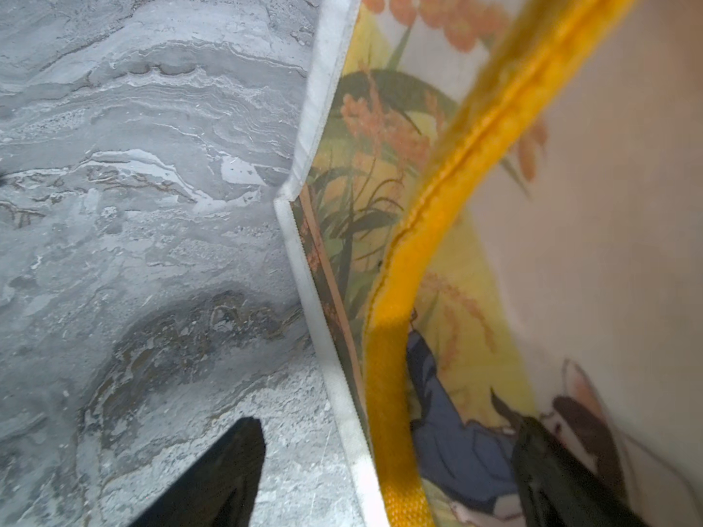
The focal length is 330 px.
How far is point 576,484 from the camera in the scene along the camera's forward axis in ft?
0.208

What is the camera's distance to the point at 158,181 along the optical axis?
0.249 m

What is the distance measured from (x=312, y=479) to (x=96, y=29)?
1.183 feet

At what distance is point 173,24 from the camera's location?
29.1 cm

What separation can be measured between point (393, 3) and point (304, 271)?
0.521 ft

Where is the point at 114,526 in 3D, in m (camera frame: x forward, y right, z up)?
(0.191, -0.123, -0.129)

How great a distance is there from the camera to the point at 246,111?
0.267 metres

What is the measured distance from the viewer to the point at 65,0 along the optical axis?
0.295m

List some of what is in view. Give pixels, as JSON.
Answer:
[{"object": "yellow handle", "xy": [390, 431]}]

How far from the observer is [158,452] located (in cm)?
20.1

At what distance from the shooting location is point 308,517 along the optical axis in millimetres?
190

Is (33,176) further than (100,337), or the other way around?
(33,176)

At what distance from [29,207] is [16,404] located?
0.117 meters

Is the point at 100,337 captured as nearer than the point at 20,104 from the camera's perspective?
Yes

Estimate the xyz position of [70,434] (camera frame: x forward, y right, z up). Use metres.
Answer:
(0.204, -0.154, -0.089)

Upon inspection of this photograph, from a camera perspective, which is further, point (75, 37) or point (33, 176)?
point (75, 37)

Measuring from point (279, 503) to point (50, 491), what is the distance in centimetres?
11.9

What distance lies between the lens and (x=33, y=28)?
28.6 centimetres
